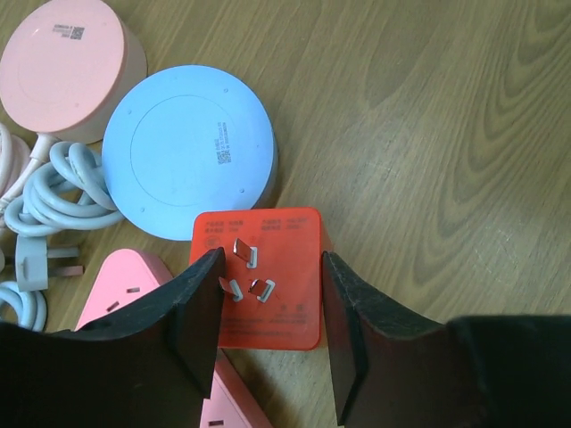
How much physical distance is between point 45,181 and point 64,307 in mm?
95

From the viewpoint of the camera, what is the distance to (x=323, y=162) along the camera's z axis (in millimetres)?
213

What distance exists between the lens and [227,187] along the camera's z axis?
19.1 centimetres

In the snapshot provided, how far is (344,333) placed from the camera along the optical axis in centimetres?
8.8

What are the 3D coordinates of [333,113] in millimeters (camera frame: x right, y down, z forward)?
(28, -65, 216)

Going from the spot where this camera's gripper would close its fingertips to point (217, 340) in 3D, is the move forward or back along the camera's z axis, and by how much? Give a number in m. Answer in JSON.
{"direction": "back", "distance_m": 0.026}

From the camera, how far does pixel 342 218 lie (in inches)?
8.11

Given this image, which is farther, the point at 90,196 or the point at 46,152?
the point at 46,152

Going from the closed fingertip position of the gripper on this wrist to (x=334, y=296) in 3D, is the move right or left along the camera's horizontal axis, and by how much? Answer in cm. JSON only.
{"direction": "right", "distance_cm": 2.0}

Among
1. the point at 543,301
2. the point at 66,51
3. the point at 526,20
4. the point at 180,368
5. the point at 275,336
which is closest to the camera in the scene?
the point at 180,368

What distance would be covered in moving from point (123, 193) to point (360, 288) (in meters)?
0.154

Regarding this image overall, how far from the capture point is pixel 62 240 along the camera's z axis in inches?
9.76

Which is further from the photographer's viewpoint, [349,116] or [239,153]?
[349,116]

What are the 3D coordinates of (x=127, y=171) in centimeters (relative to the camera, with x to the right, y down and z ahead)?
(-9.1, -2.7, 19.7)

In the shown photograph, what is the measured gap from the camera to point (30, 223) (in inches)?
8.36

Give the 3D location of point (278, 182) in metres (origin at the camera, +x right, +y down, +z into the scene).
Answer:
(-0.006, -0.023, 0.218)

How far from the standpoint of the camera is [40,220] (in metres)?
0.203

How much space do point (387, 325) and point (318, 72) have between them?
0.623 feet

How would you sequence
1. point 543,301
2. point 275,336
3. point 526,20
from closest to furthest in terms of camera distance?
point 275,336 < point 543,301 < point 526,20

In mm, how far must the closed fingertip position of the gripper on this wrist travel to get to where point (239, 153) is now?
71

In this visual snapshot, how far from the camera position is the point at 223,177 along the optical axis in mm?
192

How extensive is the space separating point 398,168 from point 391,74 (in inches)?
2.33

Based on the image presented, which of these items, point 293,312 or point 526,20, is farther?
point 526,20

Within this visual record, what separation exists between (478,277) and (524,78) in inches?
4.51

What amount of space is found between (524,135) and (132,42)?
0.253m

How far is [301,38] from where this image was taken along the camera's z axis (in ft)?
0.748

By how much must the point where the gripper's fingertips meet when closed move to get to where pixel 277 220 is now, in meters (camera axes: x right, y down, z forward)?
(0.001, -0.015, 0.002)
